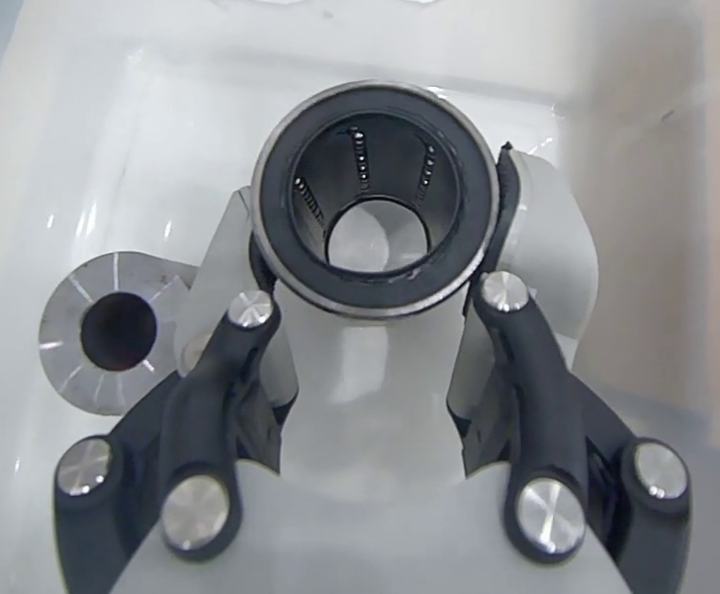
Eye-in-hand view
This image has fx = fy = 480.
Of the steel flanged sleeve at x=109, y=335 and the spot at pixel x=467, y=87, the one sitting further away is the spot at pixel x=467, y=87.
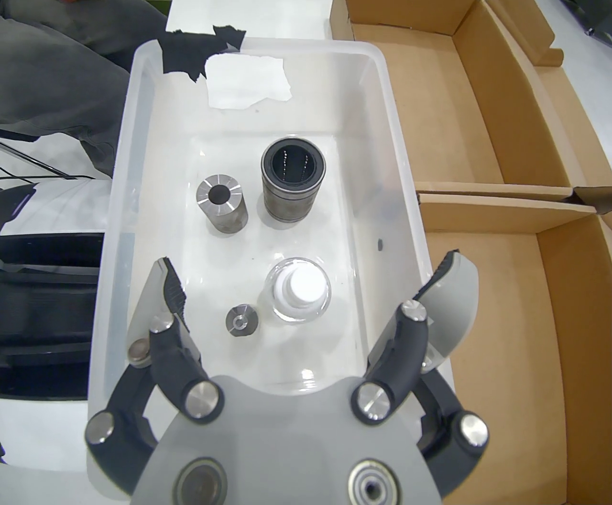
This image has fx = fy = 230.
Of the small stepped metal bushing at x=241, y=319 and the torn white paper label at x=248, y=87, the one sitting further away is the torn white paper label.
